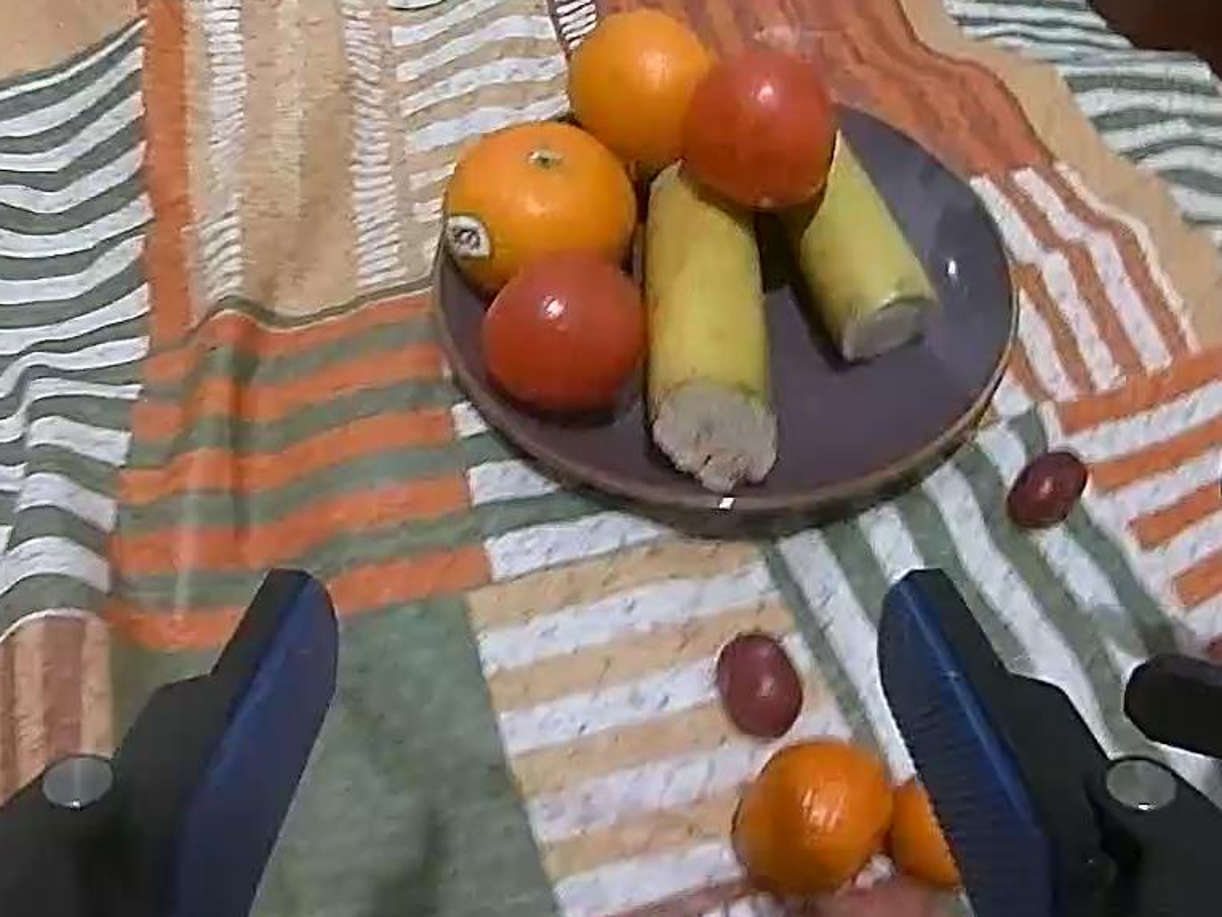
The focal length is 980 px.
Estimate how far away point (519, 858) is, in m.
0.216
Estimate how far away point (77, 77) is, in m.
0.395
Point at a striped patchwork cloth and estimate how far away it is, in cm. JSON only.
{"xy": [69, 336], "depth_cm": 32.8}
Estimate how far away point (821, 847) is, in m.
0.191
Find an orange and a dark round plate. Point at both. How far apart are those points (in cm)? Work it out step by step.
Orange: at (531, 192), depth ≈ 30.4 cm
Dark round plate: at (851, 423), depth ≈ 29.5 cm
Gap across the image ≈ 12.2 cm
Depth gap = 30.4 − 29.5 = 0.9 cm
Distance = √(gap across the image² + depth gap²) = √(12.2² + 0.9²) = 12.2 cm
